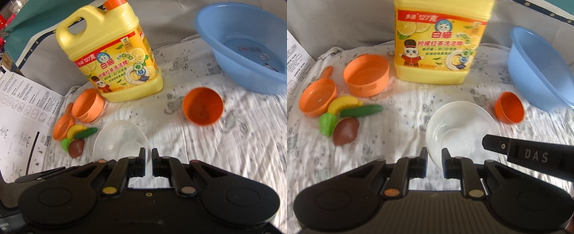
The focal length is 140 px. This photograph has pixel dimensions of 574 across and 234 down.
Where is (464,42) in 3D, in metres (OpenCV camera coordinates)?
(0.053, -0.120, 0.204)

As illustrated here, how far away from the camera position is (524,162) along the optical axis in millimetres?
85

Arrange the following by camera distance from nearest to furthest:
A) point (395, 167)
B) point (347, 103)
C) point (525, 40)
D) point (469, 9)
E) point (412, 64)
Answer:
1. point (395, 167)
2. point (469, 9)
3. point (347, 103)
4. point (412, 64)
5. point (525, 40)

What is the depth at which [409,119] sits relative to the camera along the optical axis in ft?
0.768

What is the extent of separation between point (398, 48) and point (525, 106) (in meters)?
0.299

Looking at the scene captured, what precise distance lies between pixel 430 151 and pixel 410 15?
182 mm

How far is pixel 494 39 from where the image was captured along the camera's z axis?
0.338 metres

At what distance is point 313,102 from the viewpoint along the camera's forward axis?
8.75 inches

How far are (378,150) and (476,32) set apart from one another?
0.236 meters

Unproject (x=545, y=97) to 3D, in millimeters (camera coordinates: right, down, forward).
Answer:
(251, -43, 237)

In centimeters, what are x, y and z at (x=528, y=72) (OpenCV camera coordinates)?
(20.7, -9.2, 24.1)

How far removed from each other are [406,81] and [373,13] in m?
0.213

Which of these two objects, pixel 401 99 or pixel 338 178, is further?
pixel 401 99

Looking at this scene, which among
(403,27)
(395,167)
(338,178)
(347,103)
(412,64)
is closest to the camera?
(338,178)

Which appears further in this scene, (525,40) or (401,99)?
(525,40)

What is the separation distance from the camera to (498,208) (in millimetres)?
46

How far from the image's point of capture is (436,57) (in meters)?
0.227

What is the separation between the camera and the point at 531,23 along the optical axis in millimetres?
279

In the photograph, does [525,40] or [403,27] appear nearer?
[403,27]

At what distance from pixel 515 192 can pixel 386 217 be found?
0.194 ft

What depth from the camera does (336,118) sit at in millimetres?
202

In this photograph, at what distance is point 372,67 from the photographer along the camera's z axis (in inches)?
10.59

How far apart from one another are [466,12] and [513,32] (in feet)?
0.635
